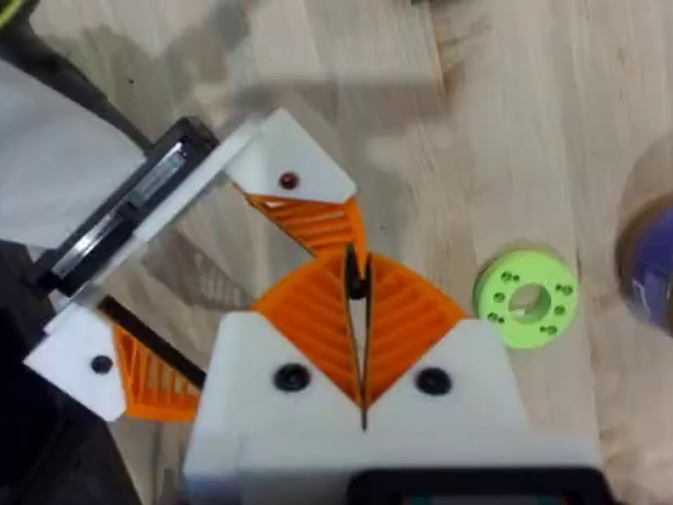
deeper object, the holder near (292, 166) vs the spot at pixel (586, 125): the spot at pixel (586, 125)
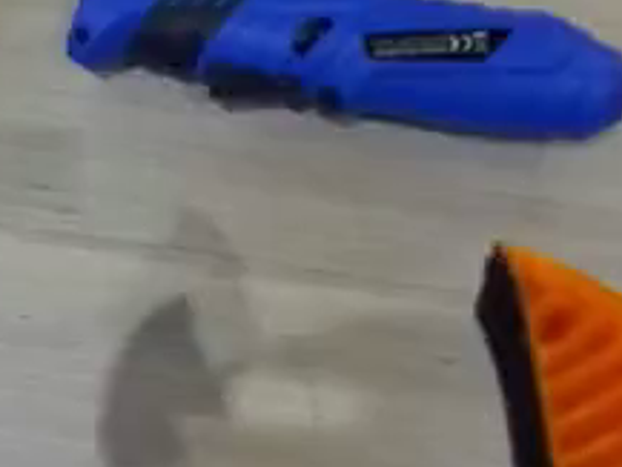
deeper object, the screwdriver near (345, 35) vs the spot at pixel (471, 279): the spot at pixel (471, 279)
